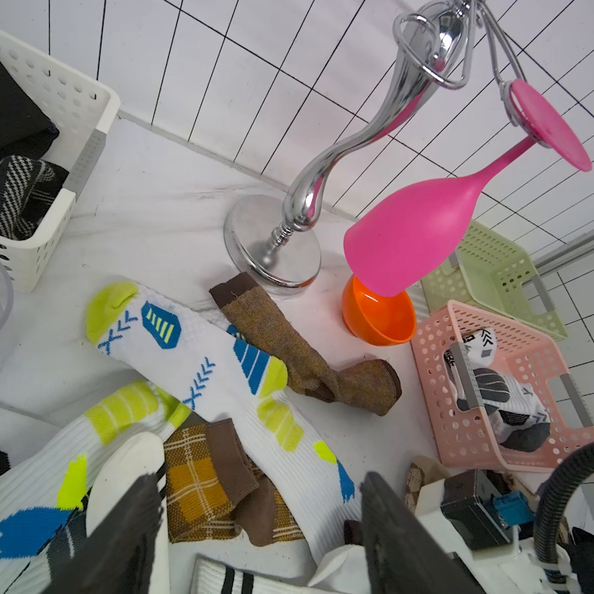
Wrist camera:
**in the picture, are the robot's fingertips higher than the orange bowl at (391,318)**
No.

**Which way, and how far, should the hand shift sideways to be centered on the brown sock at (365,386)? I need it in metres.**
0.141m to the right, roughly.

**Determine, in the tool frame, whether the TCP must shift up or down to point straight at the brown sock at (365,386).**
Move the gripper down.

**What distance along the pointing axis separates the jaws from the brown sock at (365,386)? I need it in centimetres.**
That'd be 25.0cm.

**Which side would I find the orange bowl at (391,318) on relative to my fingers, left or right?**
Easy: right.

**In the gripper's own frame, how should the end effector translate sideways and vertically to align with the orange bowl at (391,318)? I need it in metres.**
Move 0.206m to the right and 0.152m down.

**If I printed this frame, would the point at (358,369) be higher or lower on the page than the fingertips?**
The point at (358,369) is higher in the frame.

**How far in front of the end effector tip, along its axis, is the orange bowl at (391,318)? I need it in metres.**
0.352m forward.

